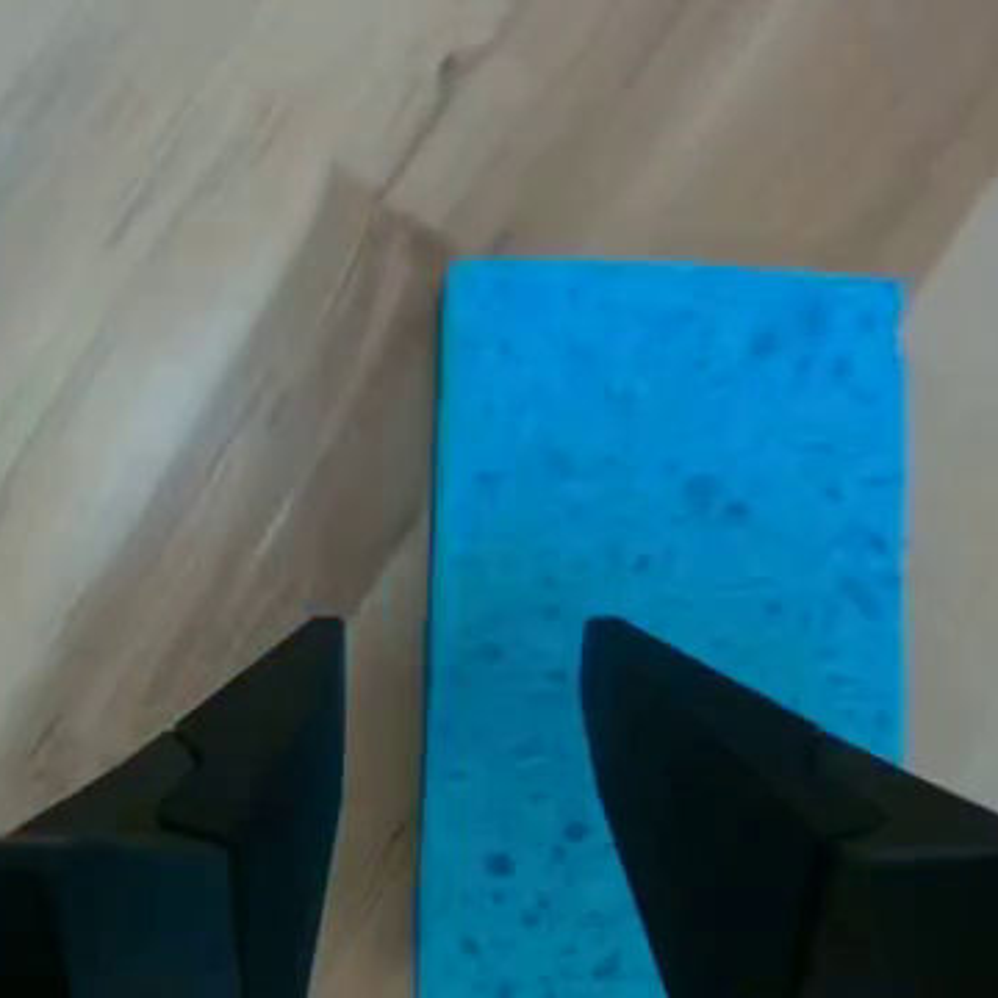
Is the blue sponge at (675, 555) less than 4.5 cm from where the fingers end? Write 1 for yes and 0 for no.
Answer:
1
